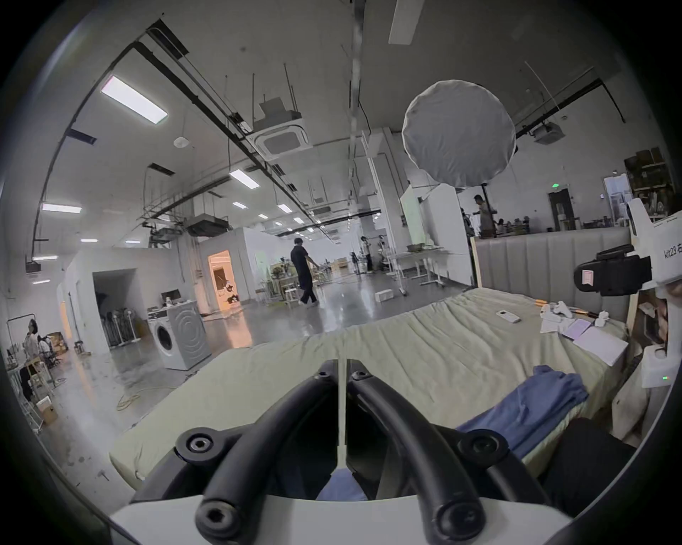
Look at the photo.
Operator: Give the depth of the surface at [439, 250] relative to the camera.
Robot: 11.7ft or so.
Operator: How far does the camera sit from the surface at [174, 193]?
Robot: Its depth is about 17.2ft.
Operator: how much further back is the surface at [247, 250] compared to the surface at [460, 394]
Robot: Estimated 20.4ft.
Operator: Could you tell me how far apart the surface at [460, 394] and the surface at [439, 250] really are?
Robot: Estimated: 11.7ft.
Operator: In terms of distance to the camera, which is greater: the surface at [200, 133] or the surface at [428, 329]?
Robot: The surface at [200, 133] is the farther one.
